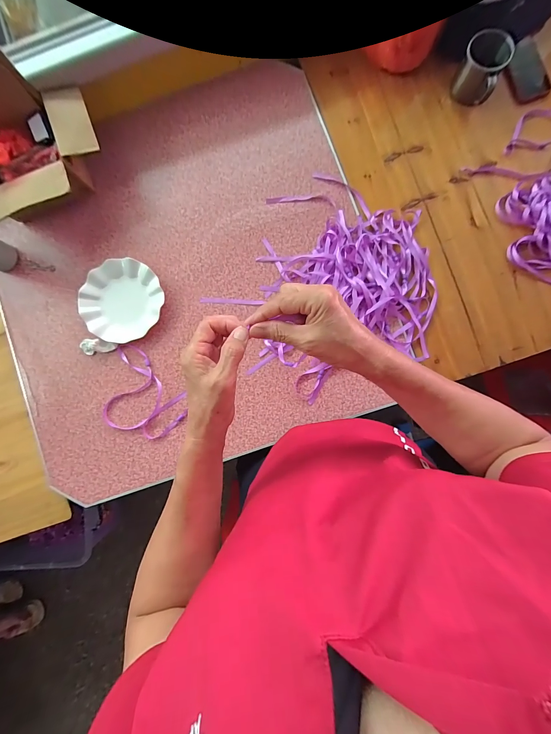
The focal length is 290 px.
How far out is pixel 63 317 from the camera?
667 mm

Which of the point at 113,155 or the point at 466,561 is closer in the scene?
the point at 466,561

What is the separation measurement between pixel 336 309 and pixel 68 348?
660 mm

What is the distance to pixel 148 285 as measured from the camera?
2.125 feet

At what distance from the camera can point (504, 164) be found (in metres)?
0.638

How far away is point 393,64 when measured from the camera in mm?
636

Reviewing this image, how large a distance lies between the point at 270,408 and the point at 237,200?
47.5 cm

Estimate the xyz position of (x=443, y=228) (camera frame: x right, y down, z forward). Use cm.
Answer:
(36.7, -30.2, 63.3)

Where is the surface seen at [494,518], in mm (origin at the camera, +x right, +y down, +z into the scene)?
(132, 91, 174)

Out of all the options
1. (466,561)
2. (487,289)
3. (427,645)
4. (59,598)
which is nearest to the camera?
(427,645)

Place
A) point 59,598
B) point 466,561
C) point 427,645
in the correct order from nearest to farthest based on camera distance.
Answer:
point 427,645, point 466,561, point 59,598

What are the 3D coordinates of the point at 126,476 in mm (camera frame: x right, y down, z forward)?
(-331, 243, 642)

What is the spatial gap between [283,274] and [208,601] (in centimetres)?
57.2

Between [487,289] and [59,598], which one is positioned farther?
[59,598]

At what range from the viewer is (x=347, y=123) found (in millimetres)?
658

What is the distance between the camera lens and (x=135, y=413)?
0.650 meters

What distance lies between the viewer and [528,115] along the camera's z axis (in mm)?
630

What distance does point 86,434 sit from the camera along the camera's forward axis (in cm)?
65.3

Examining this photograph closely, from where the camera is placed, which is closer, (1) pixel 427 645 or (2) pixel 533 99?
(1) pixel 427 645

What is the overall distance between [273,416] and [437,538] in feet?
1.517

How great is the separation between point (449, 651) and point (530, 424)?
0.832 feet

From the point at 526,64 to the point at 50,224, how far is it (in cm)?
112.8

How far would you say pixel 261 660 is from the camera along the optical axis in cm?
16.4
